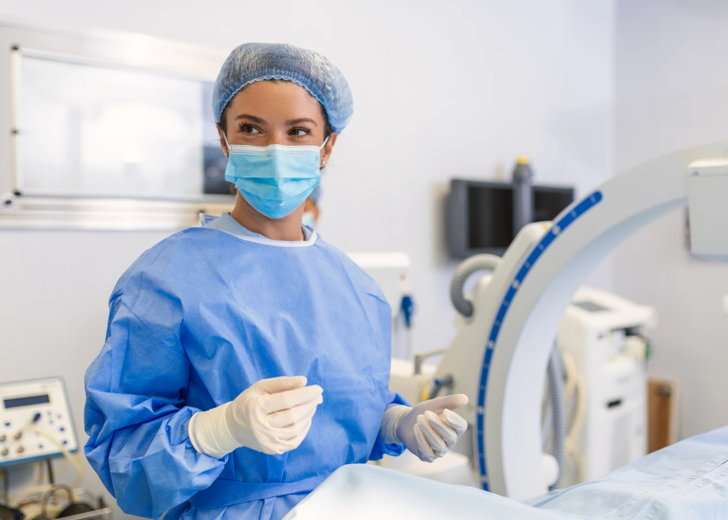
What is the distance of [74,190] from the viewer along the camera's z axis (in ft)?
6.46

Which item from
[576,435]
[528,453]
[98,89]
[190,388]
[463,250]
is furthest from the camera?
[463,250]

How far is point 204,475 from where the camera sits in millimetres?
855

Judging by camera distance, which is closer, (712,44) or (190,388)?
(190,388)

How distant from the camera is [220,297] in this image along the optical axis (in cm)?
95

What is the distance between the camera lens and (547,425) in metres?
2.32

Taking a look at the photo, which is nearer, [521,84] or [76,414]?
[76,414]

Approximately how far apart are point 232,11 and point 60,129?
80 cm

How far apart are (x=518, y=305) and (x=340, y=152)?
1335 mm

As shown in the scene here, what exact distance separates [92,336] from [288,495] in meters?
1.32

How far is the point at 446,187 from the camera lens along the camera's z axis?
3.06 meters

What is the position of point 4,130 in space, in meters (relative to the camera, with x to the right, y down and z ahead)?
(-1.10, -0.40, 1.83)

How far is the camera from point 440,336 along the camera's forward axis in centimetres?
305

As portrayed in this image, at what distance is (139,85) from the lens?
6.81 ft

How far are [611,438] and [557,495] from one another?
1664 mm

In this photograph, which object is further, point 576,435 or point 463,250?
point 463,250

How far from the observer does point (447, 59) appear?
3.05m

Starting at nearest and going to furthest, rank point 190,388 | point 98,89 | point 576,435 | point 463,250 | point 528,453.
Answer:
1. point 190,388
2. point 528,453
3. point 98,89
4. point 576,435
5. point 463,250

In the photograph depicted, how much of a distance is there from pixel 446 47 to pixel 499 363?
6.52ft

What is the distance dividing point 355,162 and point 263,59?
5.45 ft

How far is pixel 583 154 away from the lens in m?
3.82

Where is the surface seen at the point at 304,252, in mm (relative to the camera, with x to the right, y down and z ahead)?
(-109, -13, 1112)

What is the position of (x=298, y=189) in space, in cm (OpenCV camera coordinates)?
(-12, -12, 106)
